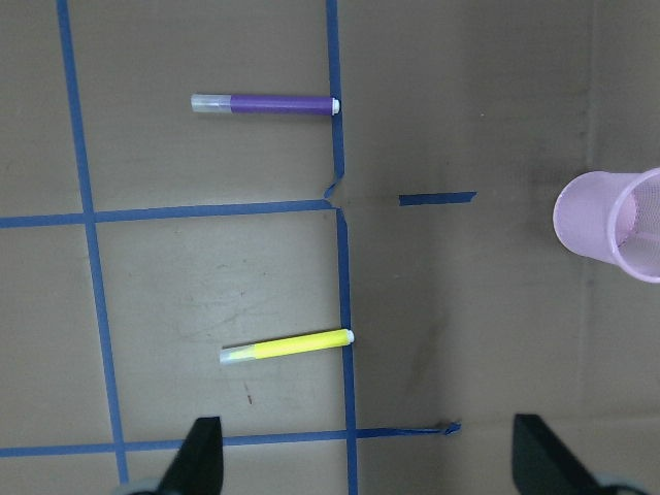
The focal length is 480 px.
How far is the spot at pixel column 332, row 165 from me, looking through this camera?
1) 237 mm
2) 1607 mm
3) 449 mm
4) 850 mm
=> 3)
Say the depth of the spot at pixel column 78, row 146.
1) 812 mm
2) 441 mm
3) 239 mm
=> 2)
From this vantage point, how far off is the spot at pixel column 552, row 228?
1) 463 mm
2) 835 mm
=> 1)
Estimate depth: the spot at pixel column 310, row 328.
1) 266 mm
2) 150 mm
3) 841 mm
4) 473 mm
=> 4)
